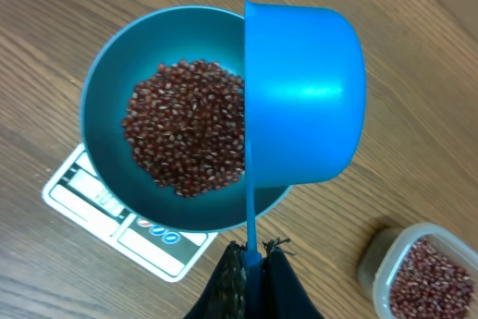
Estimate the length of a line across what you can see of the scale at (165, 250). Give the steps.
Real size ≈ 15.2 cm
Edge pixels: (58, 170), (195, 261)
Size in the image = √((195 - 58)² + (261 - 170)²) = 164 px
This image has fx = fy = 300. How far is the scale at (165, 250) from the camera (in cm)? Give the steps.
Distance from the camera = focal length · real size / size in the image = 300 · 15.2 / 164 = 27.8 cm
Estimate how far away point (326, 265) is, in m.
0.355
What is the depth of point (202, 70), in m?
0.274
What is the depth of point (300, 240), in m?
0.346
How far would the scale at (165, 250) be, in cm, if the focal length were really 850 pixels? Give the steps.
Distance from the camera = focal length · real size / size in the image = 850 · 15.2 / 164 = 78.8 cm
